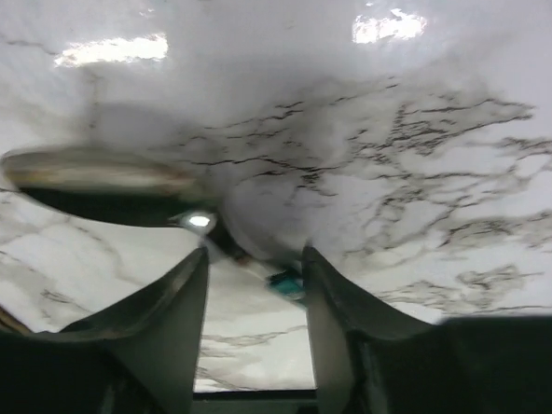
> Say the depth of the surface at (288, 256). Tell me briefly.
About 15.2 cm from the camera.
> depth check: the surface at (409, 263) vs the surface at (52, 97), which is farther
Answer in a sentence.
That's the surface at (409, 263).
> Distance of the surface at (401, 179) from the lens? Answer in a sentence.
It's about 12.4 cm away.
